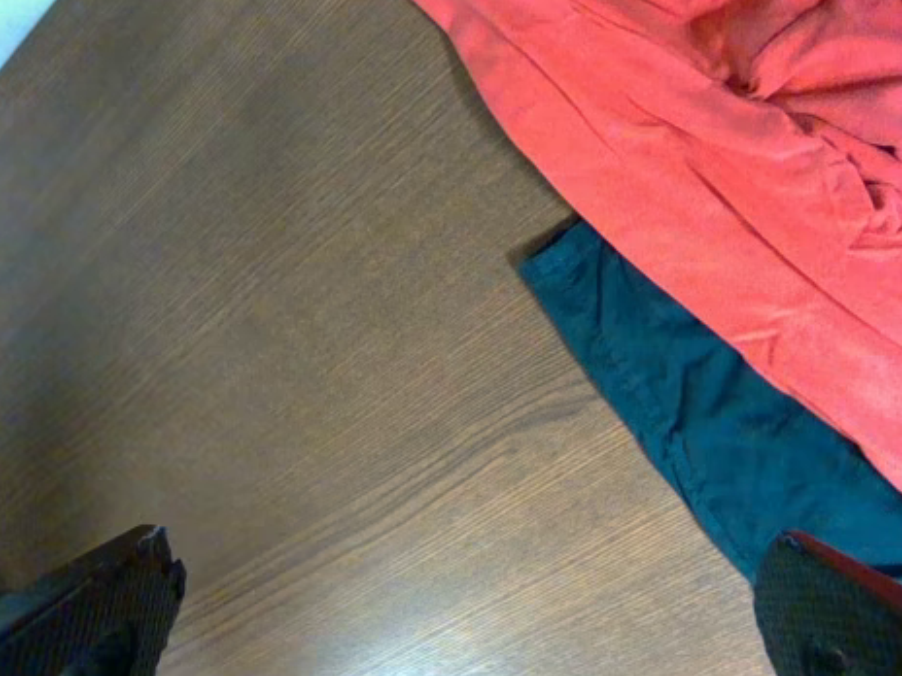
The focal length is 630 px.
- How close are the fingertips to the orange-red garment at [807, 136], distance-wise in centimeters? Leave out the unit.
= 26.2
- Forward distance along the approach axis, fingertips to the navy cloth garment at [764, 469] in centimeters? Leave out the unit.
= 19.0
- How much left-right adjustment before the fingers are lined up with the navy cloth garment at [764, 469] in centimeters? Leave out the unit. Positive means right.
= 15.0
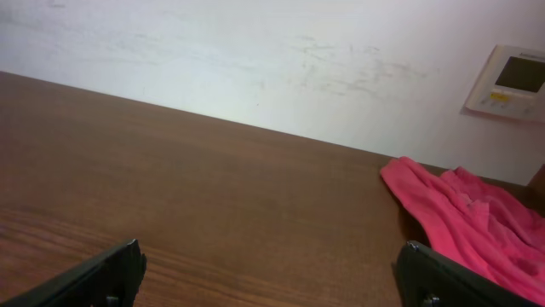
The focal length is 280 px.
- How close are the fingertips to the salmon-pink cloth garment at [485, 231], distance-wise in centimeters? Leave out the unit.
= 40.9
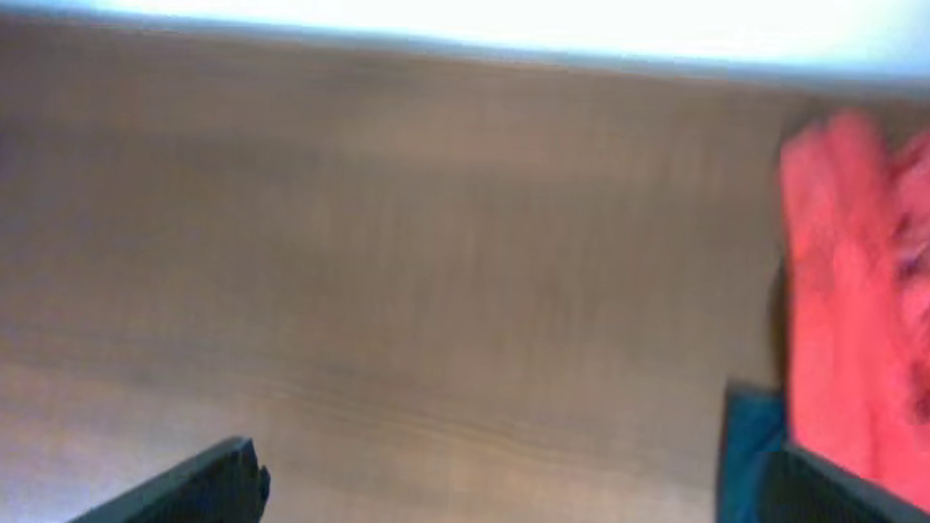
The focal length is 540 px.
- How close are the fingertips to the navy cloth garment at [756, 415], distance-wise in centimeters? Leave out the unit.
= 42.3
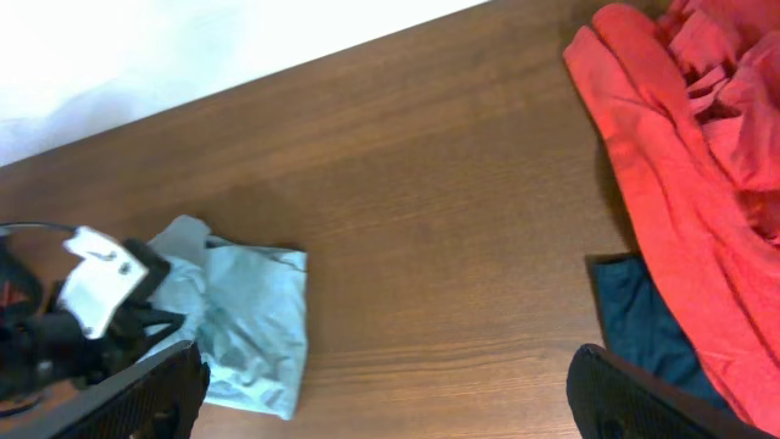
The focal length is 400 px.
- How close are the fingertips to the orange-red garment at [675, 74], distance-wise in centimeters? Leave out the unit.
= 43.2
